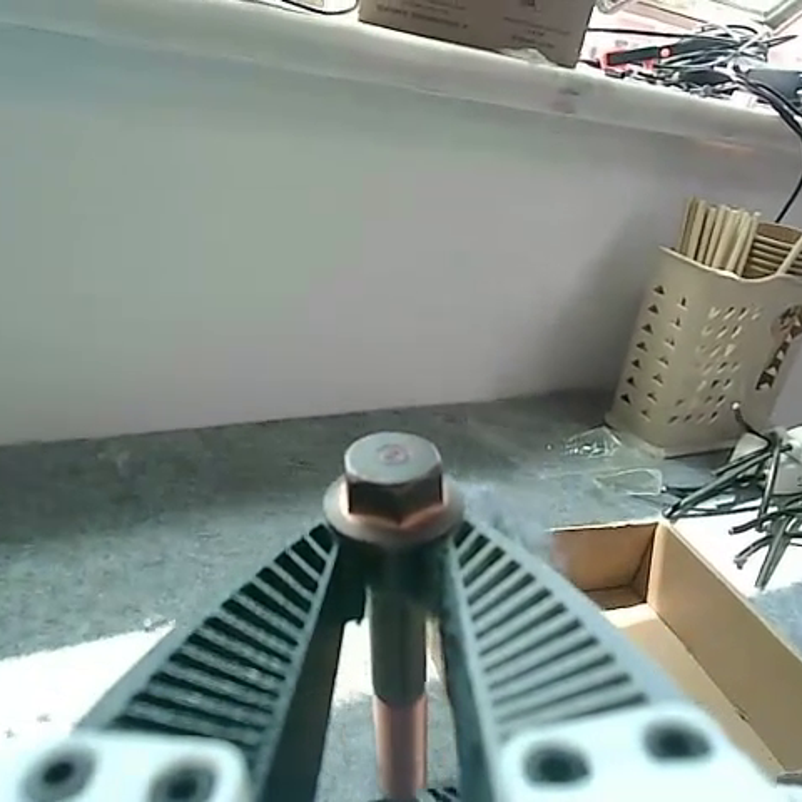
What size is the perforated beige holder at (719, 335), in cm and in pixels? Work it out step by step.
Physical size ≈ 15.3 cm
Edges: (681, 453), (742, 277)
Size in pixels = √((742 - 681)² + (453 - 277)²) = 186 px
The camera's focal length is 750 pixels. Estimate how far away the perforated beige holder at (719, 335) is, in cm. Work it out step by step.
Distance = focal length × physical size / size in pixels = 750 × 15.3 / 186 = 61.7 cm
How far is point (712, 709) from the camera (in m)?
0.380
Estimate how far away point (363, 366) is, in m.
0.573
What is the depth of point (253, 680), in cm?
8.9
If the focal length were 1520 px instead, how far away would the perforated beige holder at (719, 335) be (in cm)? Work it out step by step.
Distance = focal length × physical size / size in pixels = 1520 × 15.3 / 186 = 125.0 cm
